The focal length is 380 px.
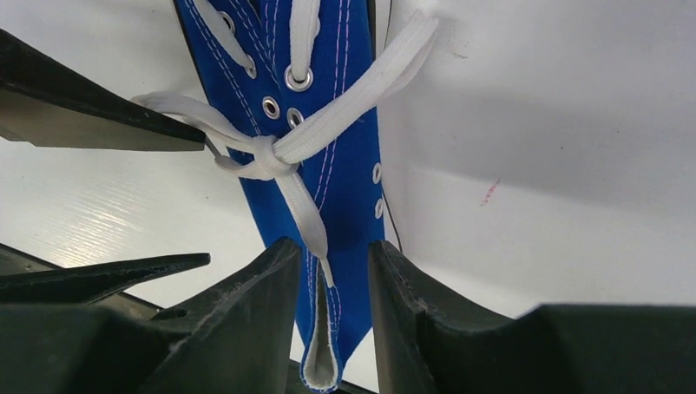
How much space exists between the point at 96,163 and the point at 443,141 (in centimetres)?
23.7

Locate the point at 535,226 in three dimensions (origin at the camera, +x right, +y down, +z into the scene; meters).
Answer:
(0.092, 0.015, 0.186)

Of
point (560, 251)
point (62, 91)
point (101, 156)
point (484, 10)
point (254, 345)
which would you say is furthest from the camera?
point (101, 156)

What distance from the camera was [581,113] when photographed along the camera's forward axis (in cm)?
15.2

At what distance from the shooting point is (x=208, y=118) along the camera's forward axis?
6.03 inches

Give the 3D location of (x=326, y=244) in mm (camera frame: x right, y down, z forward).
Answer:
(-9, 19, 151)

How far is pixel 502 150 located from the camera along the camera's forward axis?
17.0 centimetres

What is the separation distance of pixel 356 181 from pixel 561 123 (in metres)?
0.09

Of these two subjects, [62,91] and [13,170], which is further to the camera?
[13,170]

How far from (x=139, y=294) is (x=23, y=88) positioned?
0.28 meters

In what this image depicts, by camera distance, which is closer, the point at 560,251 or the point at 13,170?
the point at 560,251

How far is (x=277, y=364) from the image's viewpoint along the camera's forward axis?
0.11 metres

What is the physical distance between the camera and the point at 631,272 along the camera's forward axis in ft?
0.60

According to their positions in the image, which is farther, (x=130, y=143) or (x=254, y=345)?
(x=130, y=143)

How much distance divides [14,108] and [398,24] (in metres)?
0.14

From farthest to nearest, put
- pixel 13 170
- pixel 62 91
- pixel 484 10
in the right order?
pixel 13 170, pixel 484 10, pixel 62 91

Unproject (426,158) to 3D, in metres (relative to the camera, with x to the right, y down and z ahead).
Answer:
(0.038, -0.019, 0.183)

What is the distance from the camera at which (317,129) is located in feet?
0.41

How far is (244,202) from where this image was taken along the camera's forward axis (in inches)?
9.24

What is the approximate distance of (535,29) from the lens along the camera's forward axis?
0.462 feet

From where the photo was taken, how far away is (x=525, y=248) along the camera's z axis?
0.637 ft

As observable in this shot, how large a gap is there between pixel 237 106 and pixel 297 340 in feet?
0.70

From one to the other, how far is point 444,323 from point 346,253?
0.318ft
